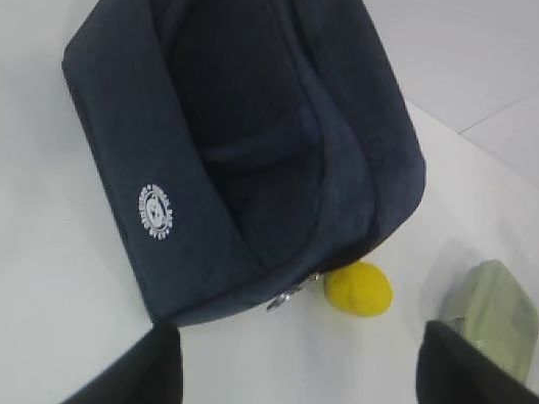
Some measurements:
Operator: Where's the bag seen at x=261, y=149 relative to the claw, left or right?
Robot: Left.
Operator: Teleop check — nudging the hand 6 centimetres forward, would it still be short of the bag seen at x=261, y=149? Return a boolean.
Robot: True
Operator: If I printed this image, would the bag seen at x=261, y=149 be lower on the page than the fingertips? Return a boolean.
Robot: False.
